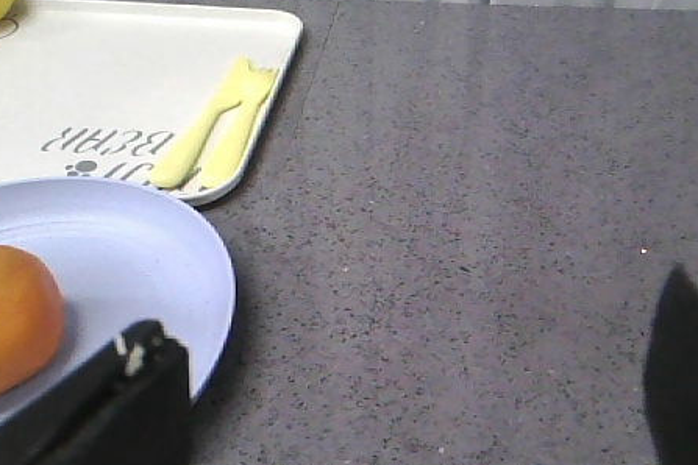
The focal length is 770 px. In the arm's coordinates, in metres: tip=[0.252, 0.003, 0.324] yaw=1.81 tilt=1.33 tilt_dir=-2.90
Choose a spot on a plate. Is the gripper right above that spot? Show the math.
Plate: pixel (128, 253)
Spot straight below the gripper: below the picture
Gap right in the picture: about -0.161 m
Gap up in the picture: about 0.252 m
Picture right, in the arm's axes = (cos(yaw), sin(yaw)) = (cos(1.81), sin(1.81)) = (-0.237, 0.972)
Picture up, in the arm's axes = (-sin(yaw), cos(yaw)) = (-0.972, -0.237)
Move = gap right * picture right + gap up * picture up = -0.161 * (-0.237, 0.972) + 0.252 * (-0.972, -0.237) = (-0.207, -0.216) m
New position = tip + move = (0.252, 0.003) + (-0.207, -0.216) = (0.045, -0.213) m
Distance to move = sqrt((-0.207)^2 + (-0.216)^2) = 0.299 m
Lined up (within 0.02 m)? 0.299 >= 0.02, so no
